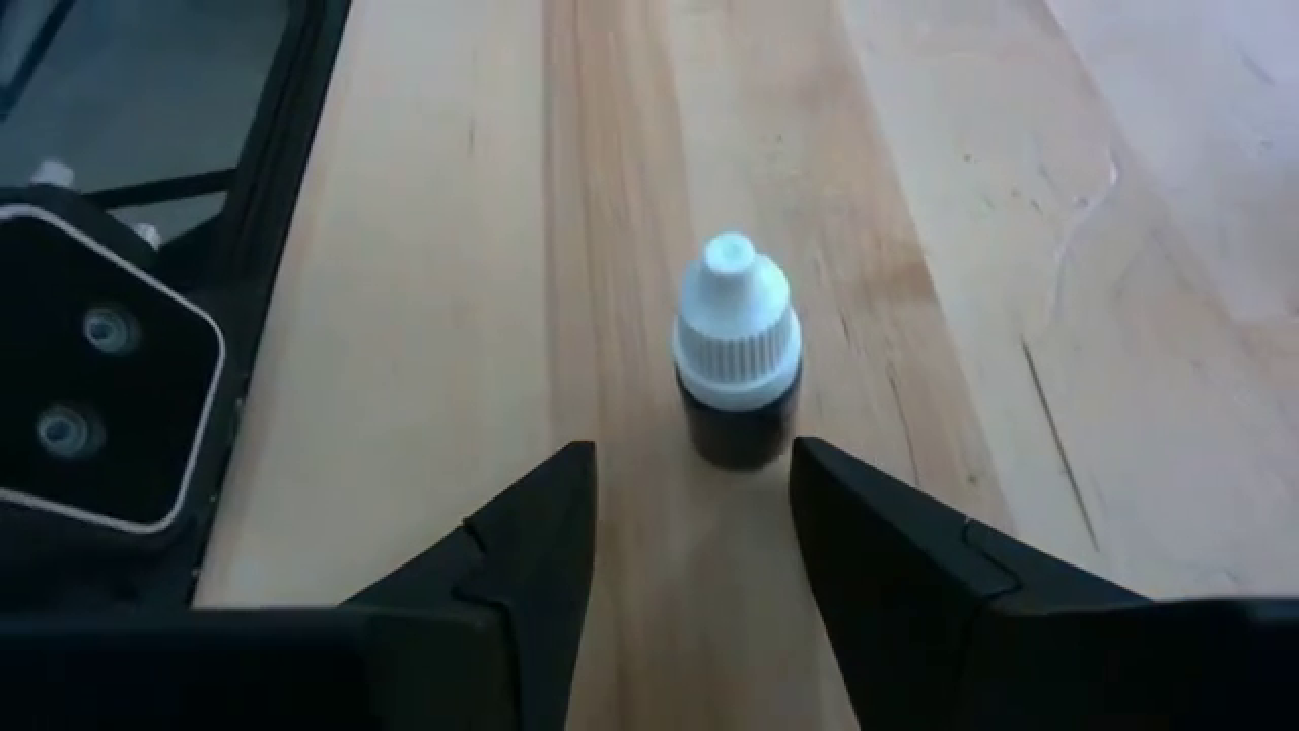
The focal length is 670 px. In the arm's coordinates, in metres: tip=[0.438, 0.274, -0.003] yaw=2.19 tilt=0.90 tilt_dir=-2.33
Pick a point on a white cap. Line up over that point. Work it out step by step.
White cap: at (735, 364)
Where the gripper would land: (709, 475)
Offset right in the picture ≈ 0.008 m
Offset up in the picture ≈ 0.003 m
Picture right, in the arm's axes = (cos(yaw), sin(yaw)) = (cos(2.19), sin(2.19)) = (-0.580, 0.814)
Picture up, in the arm's axes = (-sin(yaw), cos(yaw)) = (-0.814, -0.580)
Move = offset right * picture right + offset up * picture up = 0.008 * (-0.580, 0.814) + 0.003 * (-0.814, -0.580) = (-0.007, 0.005) m
Goal = tip + move = (0.438, 0.274) + (-0.007, 0.005) = (0.431, 0.279) m
Length of the move = sqrt((-0.007)^2 + 0.005^2) = 0.009 m
Already lined up (within 0.02 m)? 0.009 < 0.02, so yes
